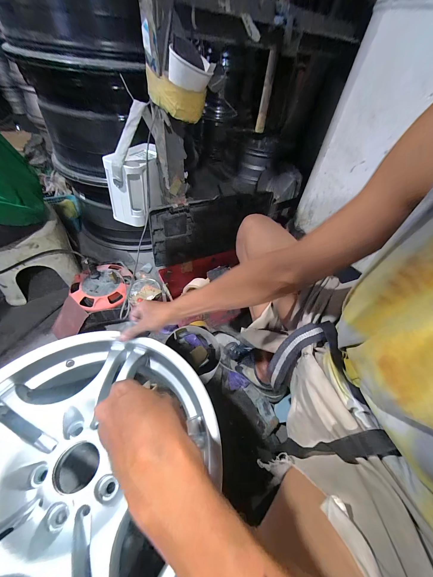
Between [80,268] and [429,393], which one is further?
[80,268]

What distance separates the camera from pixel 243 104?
1.149m

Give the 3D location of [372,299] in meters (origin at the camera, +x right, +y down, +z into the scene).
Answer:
(0.184, 0.012, 0.259)

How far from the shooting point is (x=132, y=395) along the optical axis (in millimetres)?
203

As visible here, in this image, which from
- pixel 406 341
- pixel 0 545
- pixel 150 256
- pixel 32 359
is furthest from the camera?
pixel 150 256

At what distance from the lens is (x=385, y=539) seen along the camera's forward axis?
20.6cm

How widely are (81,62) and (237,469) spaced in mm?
965

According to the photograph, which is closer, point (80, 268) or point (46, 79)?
point (46, 79)

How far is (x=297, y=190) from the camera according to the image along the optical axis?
1126 mm

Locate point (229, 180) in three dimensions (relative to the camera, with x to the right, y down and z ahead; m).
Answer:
(0.072, -0.590, 1.200)

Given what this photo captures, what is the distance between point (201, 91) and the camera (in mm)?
406

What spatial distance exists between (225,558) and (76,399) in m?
0.394

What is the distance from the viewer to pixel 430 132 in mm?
178

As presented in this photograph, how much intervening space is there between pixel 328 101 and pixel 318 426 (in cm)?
130.1

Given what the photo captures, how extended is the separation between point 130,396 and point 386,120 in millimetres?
615

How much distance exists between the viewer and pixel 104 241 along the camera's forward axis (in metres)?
0.934

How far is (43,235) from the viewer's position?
0.639 m

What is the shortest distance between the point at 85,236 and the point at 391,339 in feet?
3.474

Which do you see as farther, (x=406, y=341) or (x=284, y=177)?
(x=284, y=177)

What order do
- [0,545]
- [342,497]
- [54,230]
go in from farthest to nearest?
[54,230] > [0,545] > [342,497]

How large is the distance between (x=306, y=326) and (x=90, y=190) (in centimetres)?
80.8

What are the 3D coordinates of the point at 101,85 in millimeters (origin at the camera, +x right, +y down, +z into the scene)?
(-278, -494, 534)

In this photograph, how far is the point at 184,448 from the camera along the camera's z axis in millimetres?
160
